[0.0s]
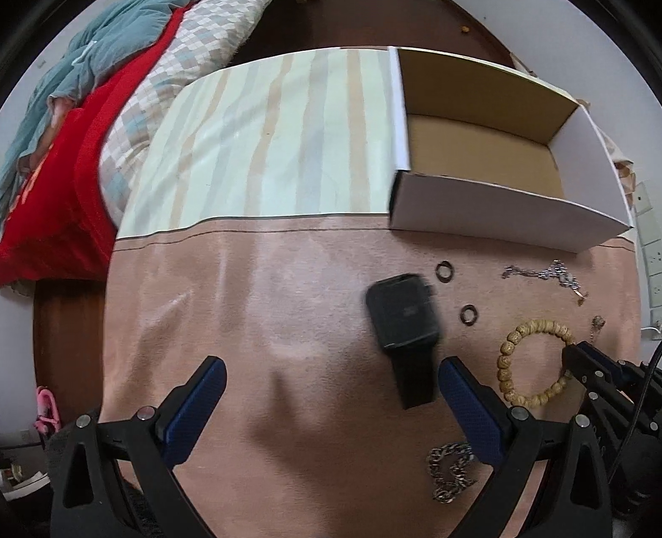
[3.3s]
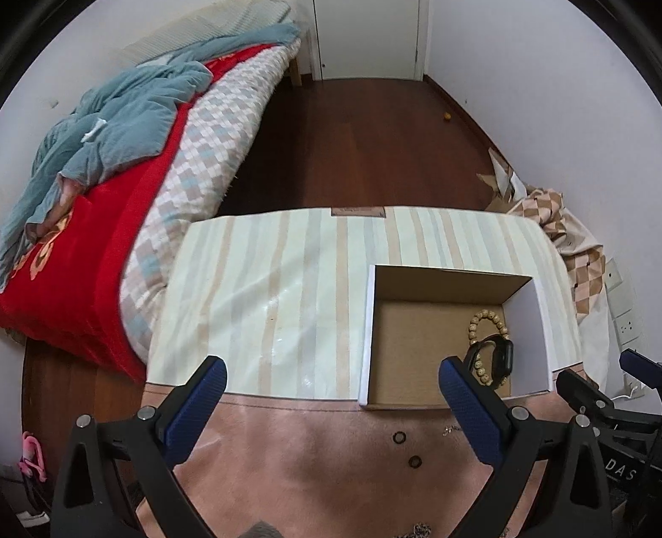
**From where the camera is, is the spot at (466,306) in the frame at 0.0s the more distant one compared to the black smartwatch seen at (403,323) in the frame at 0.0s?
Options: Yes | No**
Yes

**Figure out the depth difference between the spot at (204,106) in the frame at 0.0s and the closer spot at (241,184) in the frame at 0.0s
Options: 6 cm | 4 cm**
4 cm

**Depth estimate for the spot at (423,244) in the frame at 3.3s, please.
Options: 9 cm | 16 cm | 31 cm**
31 cm

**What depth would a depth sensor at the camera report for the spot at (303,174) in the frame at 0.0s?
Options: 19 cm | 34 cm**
19 cm

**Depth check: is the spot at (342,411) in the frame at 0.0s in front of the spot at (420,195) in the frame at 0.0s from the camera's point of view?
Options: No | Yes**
No

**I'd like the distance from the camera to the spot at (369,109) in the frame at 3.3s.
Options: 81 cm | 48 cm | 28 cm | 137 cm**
137 cm

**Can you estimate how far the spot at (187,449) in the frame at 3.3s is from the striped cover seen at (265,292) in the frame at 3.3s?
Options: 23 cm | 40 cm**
23 cm

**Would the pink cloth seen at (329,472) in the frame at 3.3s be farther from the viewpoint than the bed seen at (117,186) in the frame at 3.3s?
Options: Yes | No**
No

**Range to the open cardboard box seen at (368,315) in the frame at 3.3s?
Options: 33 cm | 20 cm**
20 cm

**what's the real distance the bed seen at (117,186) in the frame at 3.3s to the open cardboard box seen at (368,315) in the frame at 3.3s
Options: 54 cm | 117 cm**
54 cm

